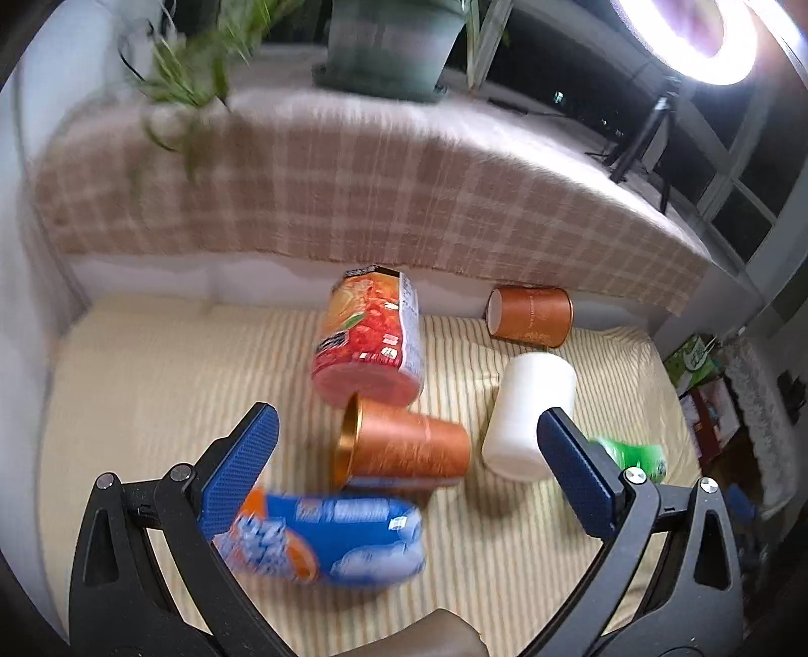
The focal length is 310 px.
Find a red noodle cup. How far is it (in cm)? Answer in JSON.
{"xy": [368, 345], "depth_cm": 19.9}
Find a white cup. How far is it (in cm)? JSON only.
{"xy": [537, 382], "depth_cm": 24.0}
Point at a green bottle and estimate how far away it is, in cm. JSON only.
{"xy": [649, 457], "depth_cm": 22.4}
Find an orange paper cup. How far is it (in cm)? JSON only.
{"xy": [537, 316], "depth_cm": 29.9}
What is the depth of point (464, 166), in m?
0.193
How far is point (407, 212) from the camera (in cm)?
21.8
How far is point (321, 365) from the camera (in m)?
0.198
